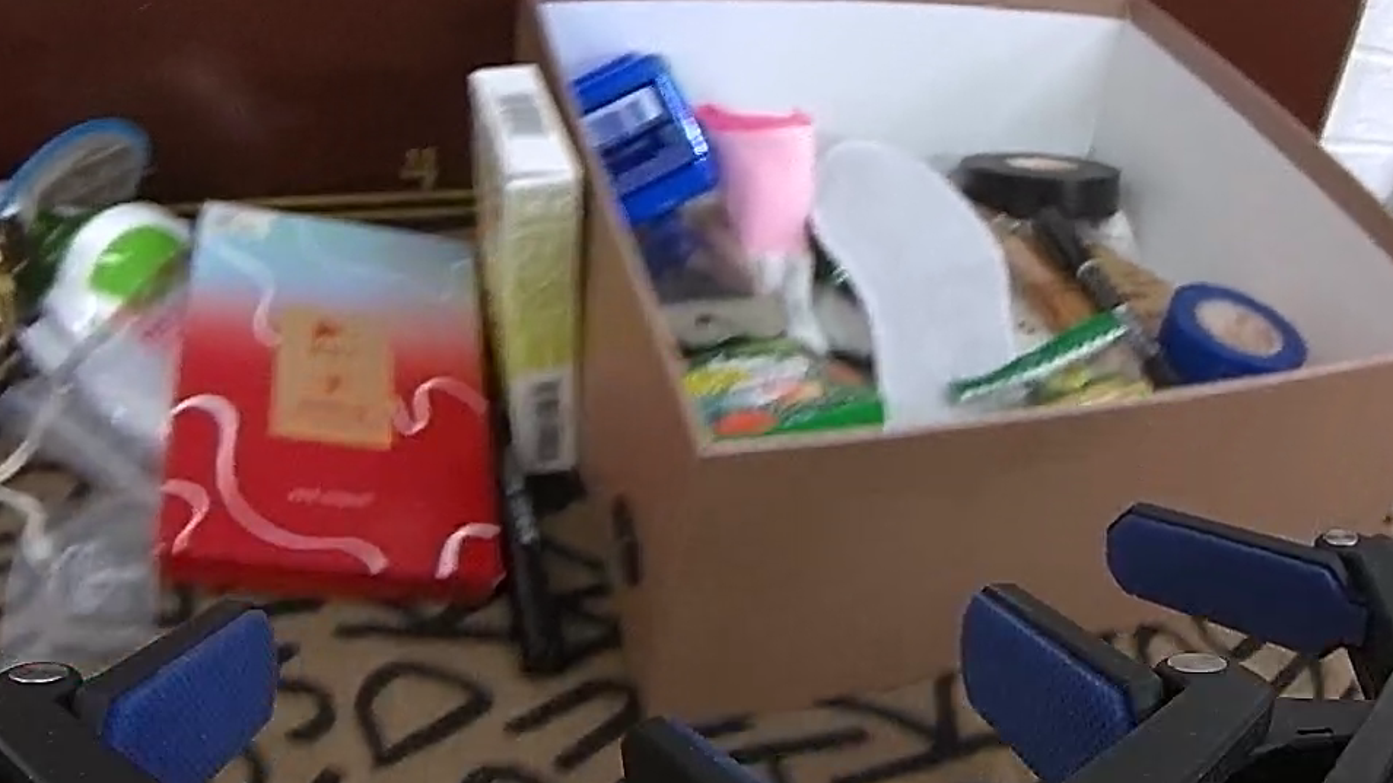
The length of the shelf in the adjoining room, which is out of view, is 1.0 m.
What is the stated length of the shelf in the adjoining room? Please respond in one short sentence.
The stated length of the shelf is 1.0 m.
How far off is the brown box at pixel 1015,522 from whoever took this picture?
Approximately 26.0 cm
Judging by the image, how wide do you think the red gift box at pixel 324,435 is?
Approximately 9.9 cm
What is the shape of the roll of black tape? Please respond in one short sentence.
The roll of black tape is round, like a ring.
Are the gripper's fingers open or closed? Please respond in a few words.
The fingers are open.
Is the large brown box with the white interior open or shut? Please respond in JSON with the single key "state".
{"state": "open"}
